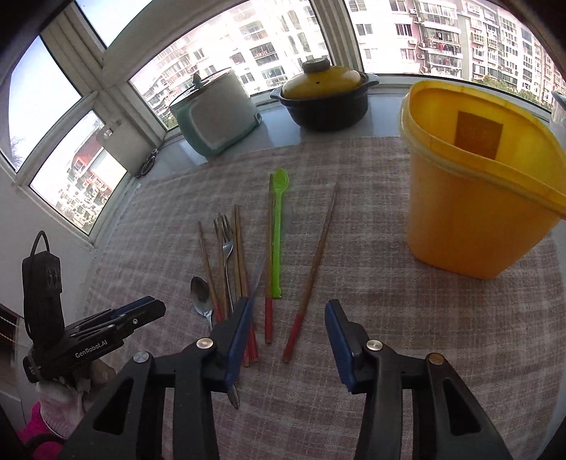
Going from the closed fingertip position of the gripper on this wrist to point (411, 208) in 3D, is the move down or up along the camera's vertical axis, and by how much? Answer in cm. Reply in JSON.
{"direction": "up", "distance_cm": 6.8}

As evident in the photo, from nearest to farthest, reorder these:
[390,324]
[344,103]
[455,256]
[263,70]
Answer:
[455,256]
[390,324]
[344,103]
[263,70]

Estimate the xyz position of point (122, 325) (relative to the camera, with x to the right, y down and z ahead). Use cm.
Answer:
(-14.0, 6.8, 14.0)

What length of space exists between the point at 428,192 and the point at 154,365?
0.168 meters

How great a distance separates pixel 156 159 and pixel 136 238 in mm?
379

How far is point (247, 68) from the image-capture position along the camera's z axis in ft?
1.403

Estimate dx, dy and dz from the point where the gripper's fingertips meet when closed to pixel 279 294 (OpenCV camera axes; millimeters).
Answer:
(-7, 13, 95)

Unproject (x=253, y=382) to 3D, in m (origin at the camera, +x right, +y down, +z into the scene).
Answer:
(-0.032, 0.137, 0.187)

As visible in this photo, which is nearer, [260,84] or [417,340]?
[417,340]

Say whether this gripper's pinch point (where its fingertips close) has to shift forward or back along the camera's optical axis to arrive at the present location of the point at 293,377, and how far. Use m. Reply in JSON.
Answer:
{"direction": "forward", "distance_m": 0.050}

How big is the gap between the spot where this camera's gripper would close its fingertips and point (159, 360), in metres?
0.081

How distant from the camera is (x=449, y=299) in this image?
0.159m

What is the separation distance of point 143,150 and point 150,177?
0.600ft

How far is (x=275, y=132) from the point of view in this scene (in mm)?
396

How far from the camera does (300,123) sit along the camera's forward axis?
0.348m

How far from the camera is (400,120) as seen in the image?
104mm

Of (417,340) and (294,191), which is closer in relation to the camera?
(417,340)

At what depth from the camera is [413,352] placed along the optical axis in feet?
0.497

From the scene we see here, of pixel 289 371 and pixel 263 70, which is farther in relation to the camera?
pixel 263 70

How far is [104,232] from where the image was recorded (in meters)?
0.519

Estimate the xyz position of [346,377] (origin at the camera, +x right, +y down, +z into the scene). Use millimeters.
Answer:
(23, 50, 70)

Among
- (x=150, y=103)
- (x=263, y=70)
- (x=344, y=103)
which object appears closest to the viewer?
(x=344, y=103)

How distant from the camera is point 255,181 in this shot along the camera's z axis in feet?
1.085

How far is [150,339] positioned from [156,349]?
0.078 ft

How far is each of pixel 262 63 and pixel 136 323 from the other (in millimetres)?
605

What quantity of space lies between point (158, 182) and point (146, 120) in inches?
13.31

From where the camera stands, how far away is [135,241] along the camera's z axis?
0.393 m
